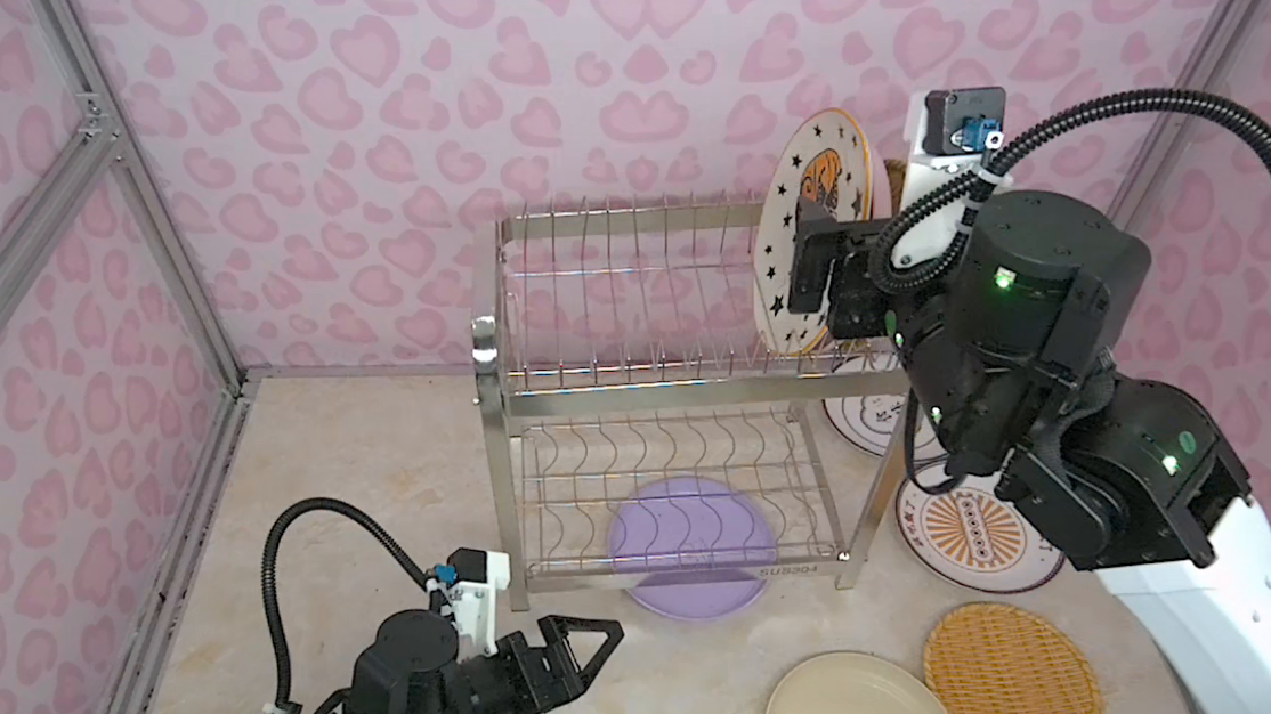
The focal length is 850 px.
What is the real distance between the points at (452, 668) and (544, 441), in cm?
54.2
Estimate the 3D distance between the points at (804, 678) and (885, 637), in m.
0.122
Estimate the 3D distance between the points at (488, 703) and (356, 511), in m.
0.189
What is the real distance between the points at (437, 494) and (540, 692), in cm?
48.4
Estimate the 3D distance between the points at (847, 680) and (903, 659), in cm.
8.2
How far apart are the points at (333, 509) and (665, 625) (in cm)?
43.3
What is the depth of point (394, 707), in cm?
56.8
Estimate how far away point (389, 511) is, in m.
1.077
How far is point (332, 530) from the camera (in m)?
1.059
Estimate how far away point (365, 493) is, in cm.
109.4
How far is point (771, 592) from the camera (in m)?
0.992
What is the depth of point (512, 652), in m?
0.658
